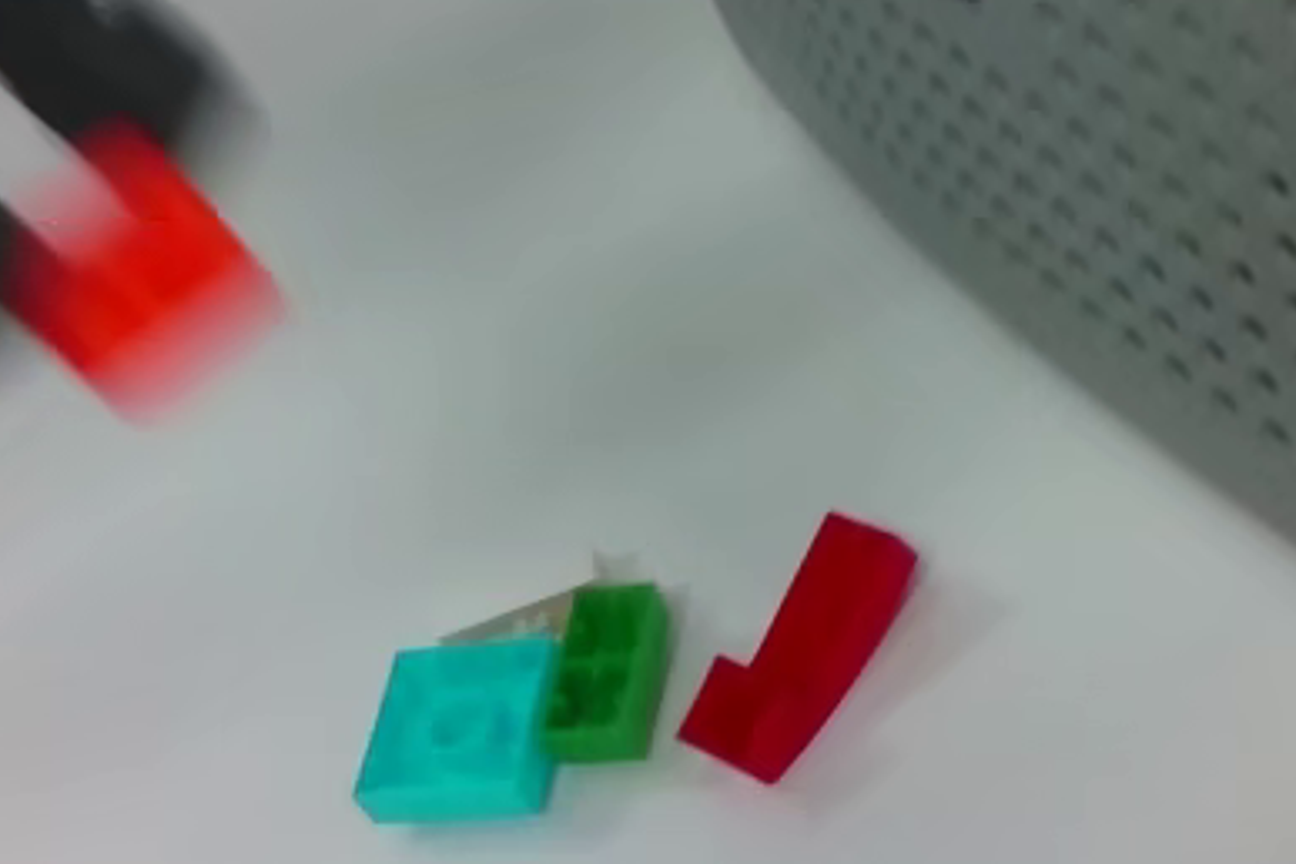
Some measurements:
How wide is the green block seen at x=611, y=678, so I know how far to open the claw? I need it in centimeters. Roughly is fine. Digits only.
2
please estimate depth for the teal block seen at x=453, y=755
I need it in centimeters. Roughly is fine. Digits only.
34
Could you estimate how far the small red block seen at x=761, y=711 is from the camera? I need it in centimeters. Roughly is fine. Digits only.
33
